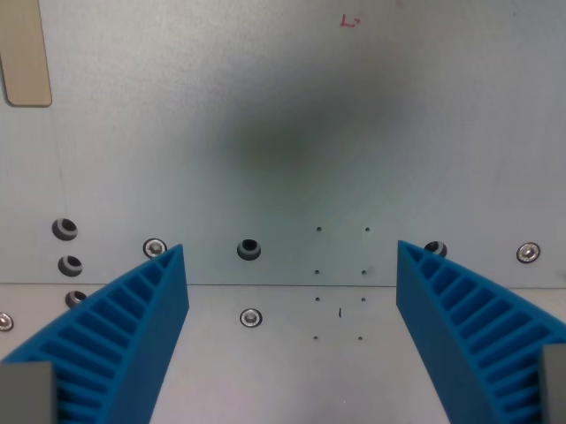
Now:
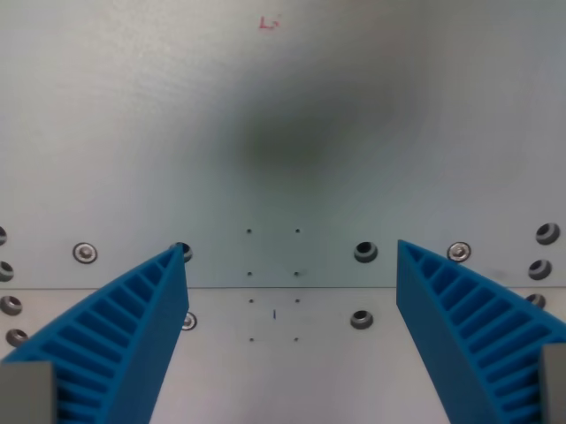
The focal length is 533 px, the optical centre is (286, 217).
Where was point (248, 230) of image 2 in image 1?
[318, 228]
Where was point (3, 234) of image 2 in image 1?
[73, 228]
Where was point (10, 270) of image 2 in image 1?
[77, 265]
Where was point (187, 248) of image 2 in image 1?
[255, 245]
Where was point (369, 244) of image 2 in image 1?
[437, 243]
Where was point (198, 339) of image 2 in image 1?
[263, 337]
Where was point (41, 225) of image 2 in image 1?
[112, 220]
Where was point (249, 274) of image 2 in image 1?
[317, 272]
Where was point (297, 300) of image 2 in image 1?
[363, 299]
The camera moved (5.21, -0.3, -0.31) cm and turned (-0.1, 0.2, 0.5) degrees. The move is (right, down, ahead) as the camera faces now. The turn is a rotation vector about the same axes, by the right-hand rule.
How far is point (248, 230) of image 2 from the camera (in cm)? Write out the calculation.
Same point in image 1: (318, 228)
Lens distortion: small
Corrected for the turn = (318, 228) rotated by (0.1, -0.2, -0.5) degrees = (316, 227)
Disparity in x = 316 - 248 = 68 px
Pixels from centre = 316 - 286 = 30 px
Depth = (focal length * move right - pixels from centre * move ahead) / disparity = (533 * 5.21 - 30 * (-0.31)) / 68 = (2776.93 - (-9.3)) / 68 = 2786.23 / 68 = 41.0 cm
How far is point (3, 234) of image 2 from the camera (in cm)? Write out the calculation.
Same point in image 1: (73, 228)
Lens distortion: small
Corrected for the turn = (73, 228) rotated by (0.1, -0.2, -0.5) degrees = (71, 229)
Disparity in x = 71 - 3 = 68 px
Pixels from centre = 71 - 286 = -215 px
Depth = (focal length * move right - pixels from centre * move ahead) / disparity = (533 * 5.21 - (-215) * (-0.31)) / 68 = (2776.93 - 66.65) / 68 = 2710.28 / 68 = 39.9 cm
